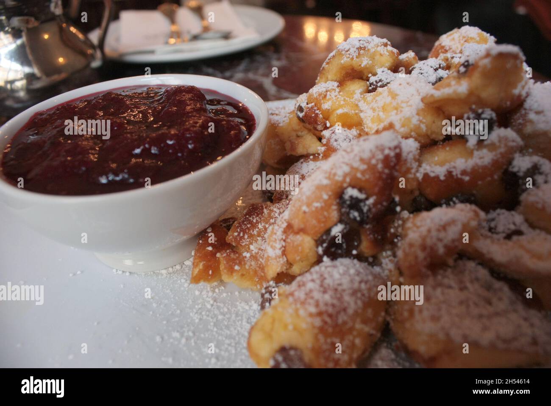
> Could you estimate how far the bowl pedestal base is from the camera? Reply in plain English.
I'd say 0.241 m.
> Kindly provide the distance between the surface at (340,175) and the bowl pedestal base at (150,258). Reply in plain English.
roughly 0.092 m
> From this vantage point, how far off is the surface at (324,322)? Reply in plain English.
The surface at (324,322) sits about 0.188 m away.
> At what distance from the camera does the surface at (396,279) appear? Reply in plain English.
Maybe 0.205 m.
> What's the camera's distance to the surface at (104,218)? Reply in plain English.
It's 0.209 m away.
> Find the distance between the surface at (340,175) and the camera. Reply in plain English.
The camera is 0.200 m from the surface at (340,175).
